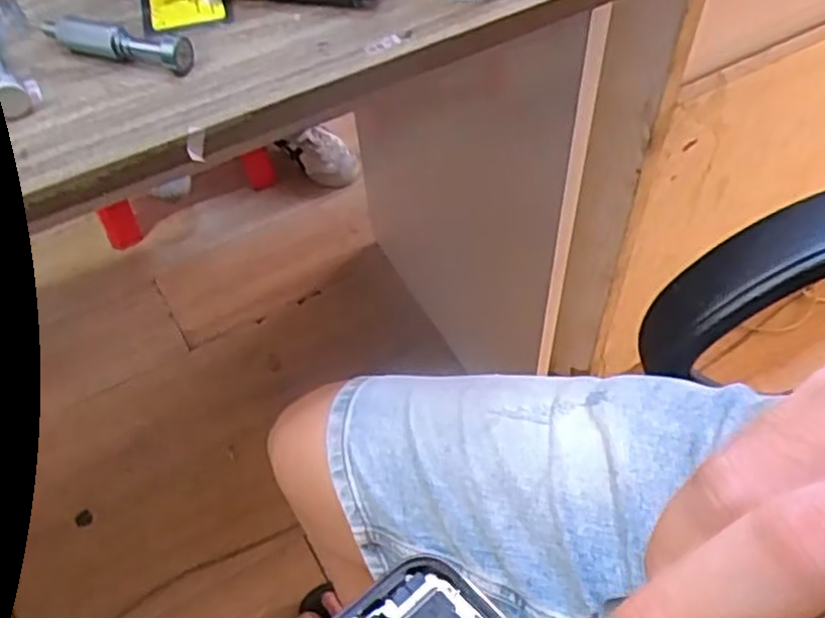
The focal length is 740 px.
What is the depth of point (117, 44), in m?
0.386
